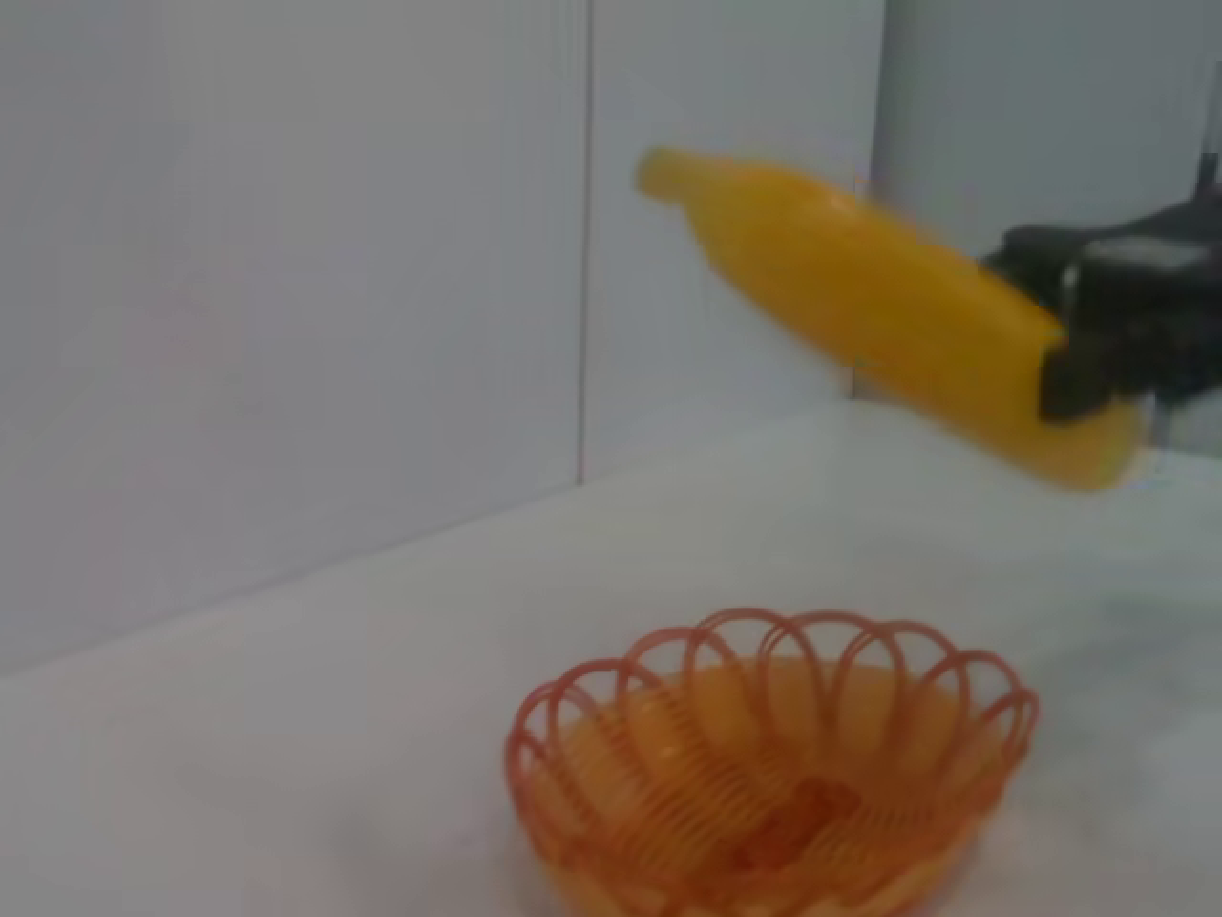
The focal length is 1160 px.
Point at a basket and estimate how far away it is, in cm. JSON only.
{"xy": [787, 778], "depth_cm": 38.1}
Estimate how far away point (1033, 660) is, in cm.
49.2
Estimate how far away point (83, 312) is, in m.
0.441
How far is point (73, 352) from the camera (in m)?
0.441
